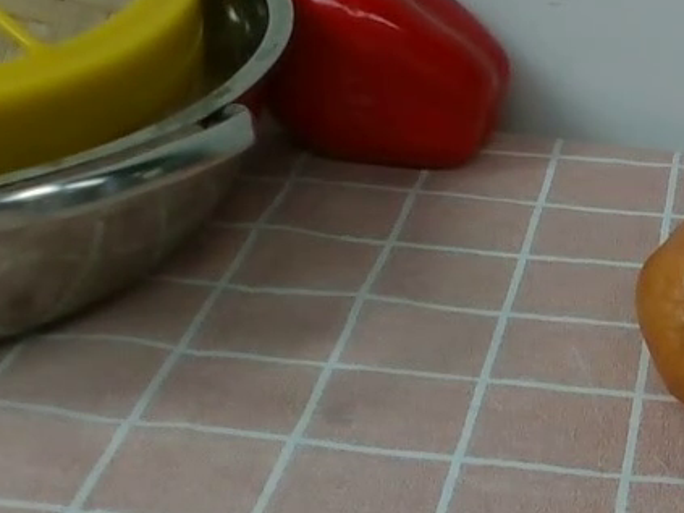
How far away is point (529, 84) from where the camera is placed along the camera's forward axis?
595mm

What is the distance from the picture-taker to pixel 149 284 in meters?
0.51

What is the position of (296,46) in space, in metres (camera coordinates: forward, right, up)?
(0.558, -0.016, 0.078)

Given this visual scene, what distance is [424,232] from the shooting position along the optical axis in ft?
1.75

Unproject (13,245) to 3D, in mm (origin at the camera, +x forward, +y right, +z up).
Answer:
(423, -88, 3)

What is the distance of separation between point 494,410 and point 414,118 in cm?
16.2

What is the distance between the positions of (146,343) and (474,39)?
183mm

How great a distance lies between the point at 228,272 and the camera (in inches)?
20.16

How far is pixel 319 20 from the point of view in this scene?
55.0 cm

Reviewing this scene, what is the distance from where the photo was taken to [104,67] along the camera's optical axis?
0.45 meters

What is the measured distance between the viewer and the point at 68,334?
478mm

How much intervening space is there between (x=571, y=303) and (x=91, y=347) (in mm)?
153

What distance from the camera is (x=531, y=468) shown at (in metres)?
0.41

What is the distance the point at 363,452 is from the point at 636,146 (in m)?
0.23

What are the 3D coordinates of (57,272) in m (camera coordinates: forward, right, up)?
(0.445, -0.081, -0.005)

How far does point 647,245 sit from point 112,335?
18.5 cm

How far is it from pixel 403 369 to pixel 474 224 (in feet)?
0.32

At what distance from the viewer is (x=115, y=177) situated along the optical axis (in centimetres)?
41.8
